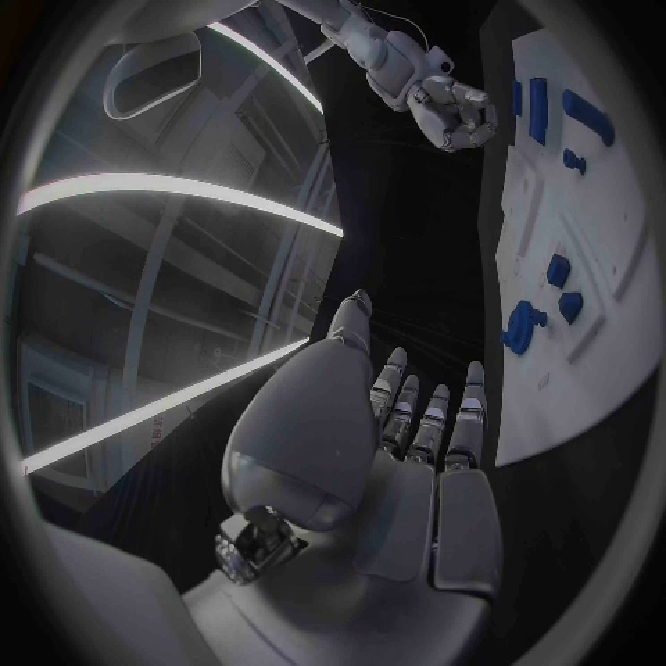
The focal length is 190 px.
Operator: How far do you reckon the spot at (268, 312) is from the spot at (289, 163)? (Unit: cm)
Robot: ~210.7 centimeters
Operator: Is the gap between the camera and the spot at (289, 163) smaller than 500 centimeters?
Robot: Yep
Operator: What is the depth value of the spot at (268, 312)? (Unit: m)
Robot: ~2.671 meters
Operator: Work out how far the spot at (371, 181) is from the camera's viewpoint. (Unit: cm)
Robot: ~127.1 centimeters
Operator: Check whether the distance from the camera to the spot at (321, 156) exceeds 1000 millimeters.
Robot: Yep
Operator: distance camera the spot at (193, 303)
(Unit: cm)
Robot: ~189.3 centimeters
